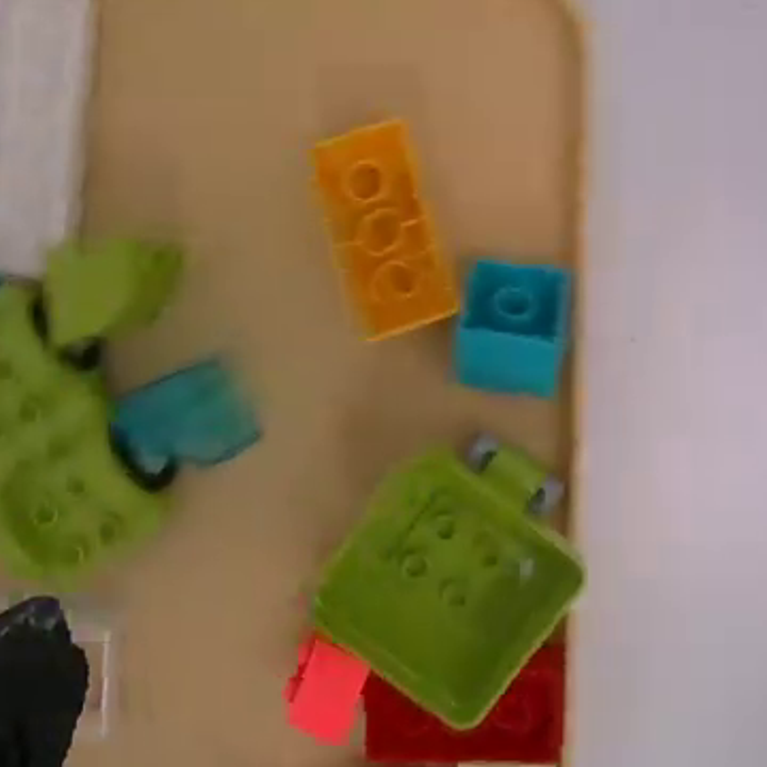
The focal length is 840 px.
Q1. If a tool sweeps the orange block at (x=386, y=231) leftward in the camera image, does the orange block at (x=386, y=231) get closer to the teal block at (x=512, y=331)?
A1. no

Q2. Should a gripper that must stay clear of the orange block at (x=386, y=231) avoid moving right from the white block at (x=28, y=122), as seen by the camera?
A2. yes

Q3. From the camera's view, does putting your hand on the left side of the teal block at (x=512, y=331) and pushing move the teal block at (x=512, y=331) toward the white block at (x=28, y=122)?
A3. no

